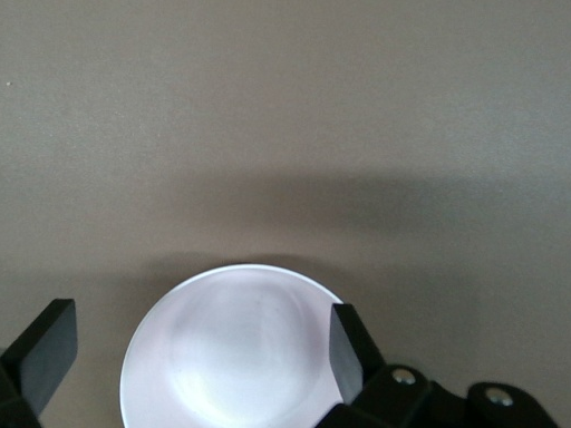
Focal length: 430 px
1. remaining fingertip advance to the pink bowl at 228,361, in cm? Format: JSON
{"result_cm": 6.9}
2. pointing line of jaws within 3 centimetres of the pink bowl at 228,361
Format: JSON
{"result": false}
